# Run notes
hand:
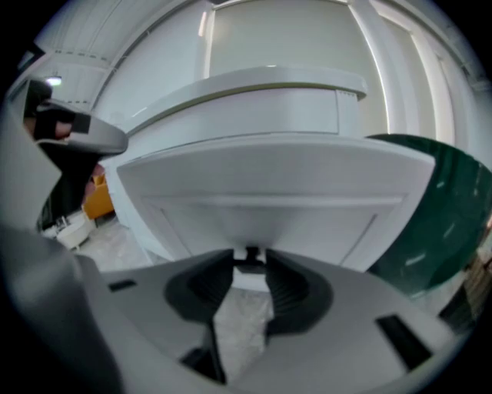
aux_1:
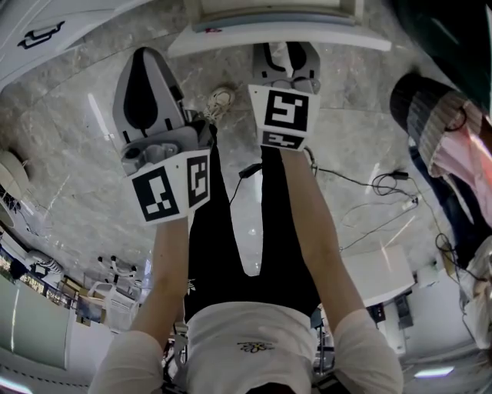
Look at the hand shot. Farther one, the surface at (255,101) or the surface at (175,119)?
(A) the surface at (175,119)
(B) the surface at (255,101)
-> (A)
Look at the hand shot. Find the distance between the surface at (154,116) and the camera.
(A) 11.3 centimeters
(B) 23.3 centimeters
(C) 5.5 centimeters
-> (B)
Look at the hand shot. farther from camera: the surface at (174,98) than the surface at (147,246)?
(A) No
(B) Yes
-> (A)
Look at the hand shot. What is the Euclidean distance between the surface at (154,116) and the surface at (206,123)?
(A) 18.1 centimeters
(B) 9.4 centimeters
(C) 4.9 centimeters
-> (A)
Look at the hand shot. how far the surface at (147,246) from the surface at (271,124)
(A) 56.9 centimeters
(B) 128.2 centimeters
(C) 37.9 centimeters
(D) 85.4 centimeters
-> (D)
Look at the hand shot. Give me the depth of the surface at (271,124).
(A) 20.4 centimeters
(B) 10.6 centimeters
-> (A)
